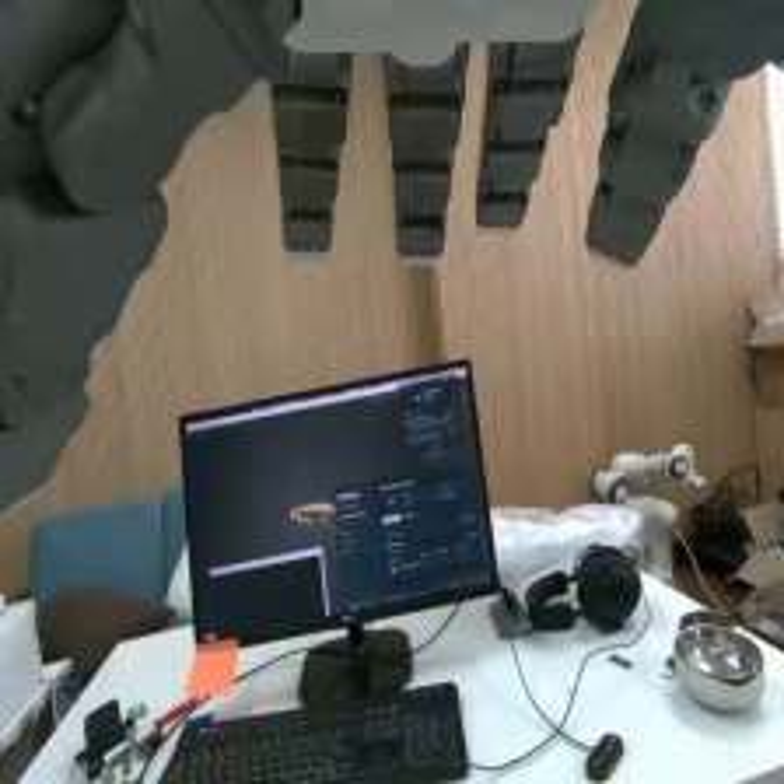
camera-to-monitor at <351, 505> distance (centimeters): 87.7
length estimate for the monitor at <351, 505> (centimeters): 53.4
